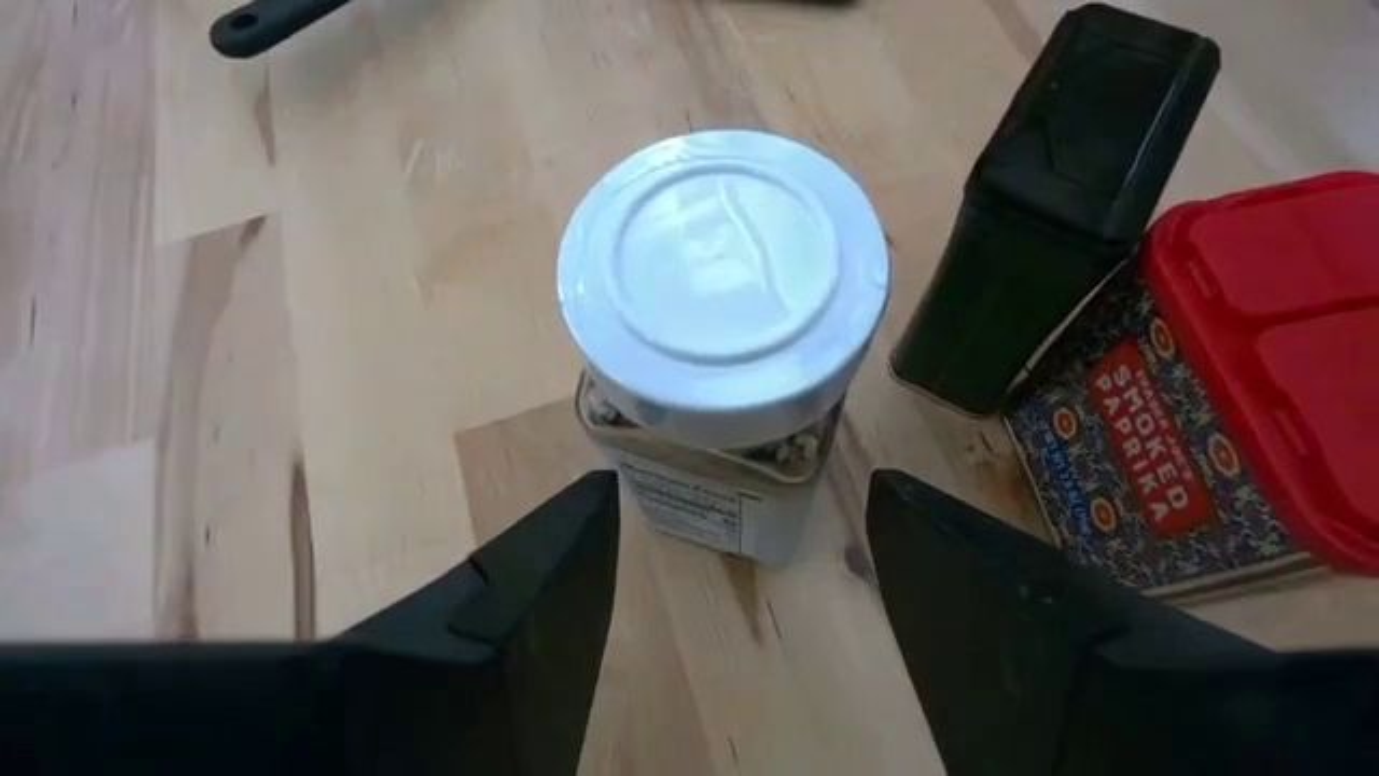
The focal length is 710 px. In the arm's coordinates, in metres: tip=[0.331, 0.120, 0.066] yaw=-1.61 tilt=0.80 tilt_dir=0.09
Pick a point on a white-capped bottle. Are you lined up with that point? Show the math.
White-capped bottle: at (725, 255)
Where the gripper would land if lowered vertically: (772, 592)
Gap right in the picture ≈ -0.003 m
Gap up in the picture ≈ 0.026 m
Picture right, in the arm's axes = (cos(yaw), sin(yaw)) = (cos(-1.61), sin(-1.61)) = (-0.039, -0.999)
Picture up, in the arm's axes = (-sin(yaw), cos(yaw)) = (0.999, -0.039)
Move = gap right × picture right + gap up × picture up = -0.003 × (-0.039, -0.999) + 0.026 × (0.999, -0.039) = (0.026, 0.002) m
Target = tip + move = (0.331, 0.120) + (0.026, 0.002) = (0.357, 0.122) m
Length of the move = √(0.026² + 0.002²) = 0.026 m
Lined up (within 0.02 m)? 0.026 ≥ 0.02, so no
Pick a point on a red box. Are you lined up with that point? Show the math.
Red box: at (1229, 389)
Where the gripper would land if lowered vertically: (772, 592)
Gap right in the picture ≈ 0.076 m
Gap up in the picture ≈ 0.019 m
Picture right, in the arm's axes = (cos(yaw), sin(yaw)) = (cos(-1.61), sin(-1.61)) = (-0.039, -0.999)
Picture up, in the arm's axes = (-sin(yaw), cos(yaw)) = (0.999, -0.039)
Move = gap right × picture right + gap up × picture up = 0.076 × (-0.039, -0.999) + 0.019 × (0.999, -0.039) = (0.016, -0.077) m
Target = tip + move = (0.331, 0.120) + (0.016, -0.077) = (0.347, 0.043) m
Length of the move = √(0.016² + (-0.077)²) = 0.079 m
Lined up (within 0.02 m)? 0.079 ≥ 0.02, so no
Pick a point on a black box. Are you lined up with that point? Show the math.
Black box: at (1059, 195)
Where the gripper would land if lowered vertically: (772, 592)
Gap right in the picture ≈ 0.056 m
Gap up in the picture ≈ 0.057 m
Picture right, in the arm's axes = (cos(yaw), sin(yaw)) = (cos(-1.61), sin(-1.61)) = (-0.039, -0.999)
Picture up, in the arm's axes = (-sin(yaw), cos(yaw)) = (0.999, -0.039)
Move = gap right × picture right + gap up × picture up = 0.056 × (-0.039, -0.999) + 0.057 × (0.999, -0.039) = (0.055, -0.058) m
Target = tip + move = (0.331, 0.120) + (0.055, -0.058) = (0.386, 0.062) m
Length of the move = √(0.055² + (-0.058)²) = 0.080 m
Lined up (within 0.02 m)? 0.080 ≥ 0.02, so no
